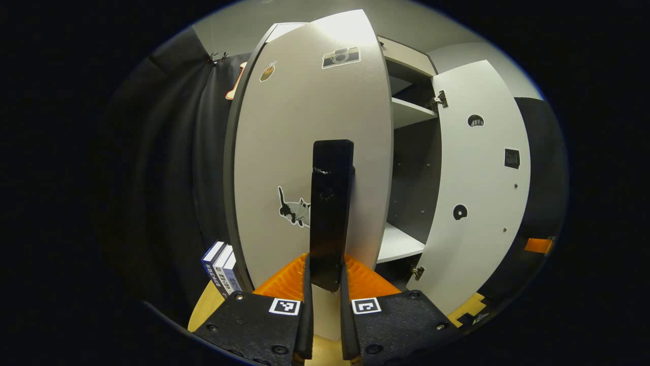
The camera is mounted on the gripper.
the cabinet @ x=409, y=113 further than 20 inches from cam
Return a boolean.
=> false
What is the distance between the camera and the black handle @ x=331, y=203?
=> approximately 4.1 inches
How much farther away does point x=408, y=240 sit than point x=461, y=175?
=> approximately 6.7 inches
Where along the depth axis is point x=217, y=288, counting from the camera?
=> approximately 13.3 inches
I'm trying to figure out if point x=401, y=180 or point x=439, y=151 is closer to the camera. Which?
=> point x=439, y=151
